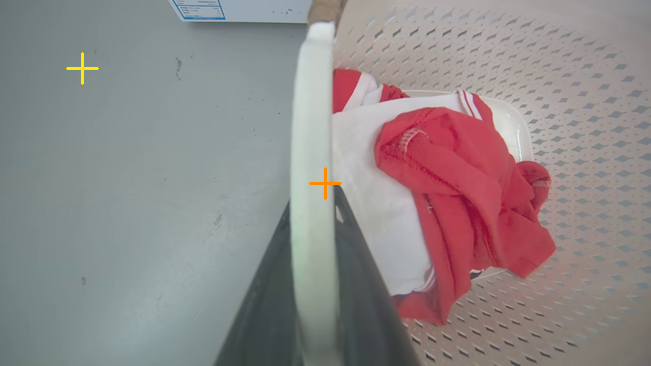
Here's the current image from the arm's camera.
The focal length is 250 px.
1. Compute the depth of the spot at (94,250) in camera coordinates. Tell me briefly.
The distance between the lens and the spot at (94,250) is 38.7 cm.
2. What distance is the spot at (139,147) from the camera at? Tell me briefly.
From the viewpoint of this photo, the spot at (139,147) is 42.2 cm away.
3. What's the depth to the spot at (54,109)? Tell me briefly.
The depth of the spot at (54,109) is 42.1 cm.
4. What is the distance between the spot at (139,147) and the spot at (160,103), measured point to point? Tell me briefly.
The Euclidean distance from the spot at (139,147) to the spot at (160,103) measures 8.5 cm.
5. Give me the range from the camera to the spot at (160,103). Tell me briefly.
Relative to the camera, the spot at (160,103) sits at a depth of 43.6 cm.
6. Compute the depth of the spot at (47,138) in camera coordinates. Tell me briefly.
Along the camera's viewing axis, the spot at (47,138) is 41.6 cm out.
